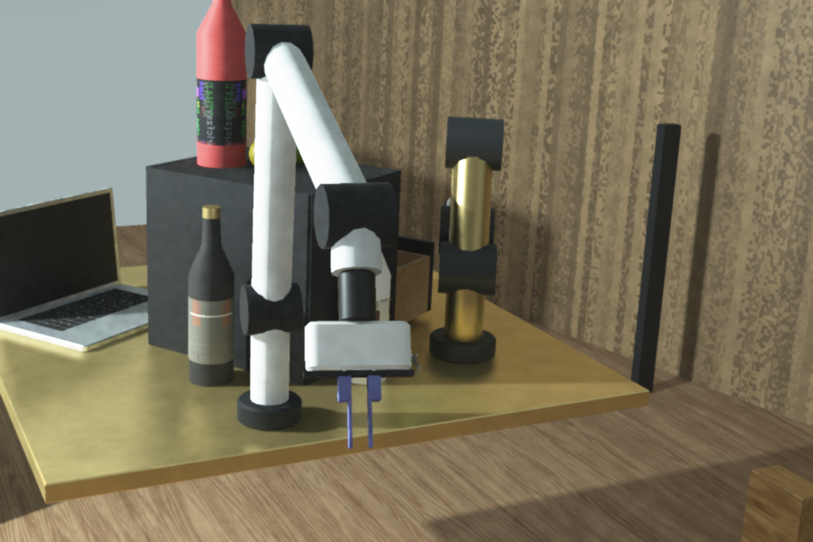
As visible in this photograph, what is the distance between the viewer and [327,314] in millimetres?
1987

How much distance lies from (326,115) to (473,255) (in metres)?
0.659

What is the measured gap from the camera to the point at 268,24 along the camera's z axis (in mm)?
1624

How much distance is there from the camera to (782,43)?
4.053 m

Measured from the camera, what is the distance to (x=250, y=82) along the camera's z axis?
6754 mm

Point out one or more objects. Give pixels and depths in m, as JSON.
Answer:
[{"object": "bottle", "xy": [211, 307], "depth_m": 1.909}]

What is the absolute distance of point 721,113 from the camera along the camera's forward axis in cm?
428.6

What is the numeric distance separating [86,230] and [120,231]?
4.200 meters

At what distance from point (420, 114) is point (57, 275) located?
348.7 cm

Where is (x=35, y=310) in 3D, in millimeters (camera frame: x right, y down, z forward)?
(-723, 77, 2256)

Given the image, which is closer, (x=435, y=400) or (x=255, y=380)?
(x=255, y=380)

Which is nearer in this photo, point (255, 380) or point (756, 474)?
point (255, 380)

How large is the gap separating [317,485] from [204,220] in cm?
179.6

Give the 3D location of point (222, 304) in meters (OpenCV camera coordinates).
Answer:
(-0.304, 0.055, 1.915)

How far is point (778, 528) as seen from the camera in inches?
120.92

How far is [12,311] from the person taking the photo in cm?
220.5

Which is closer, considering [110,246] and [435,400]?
[435,400]

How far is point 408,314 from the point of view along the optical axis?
7.524 ft
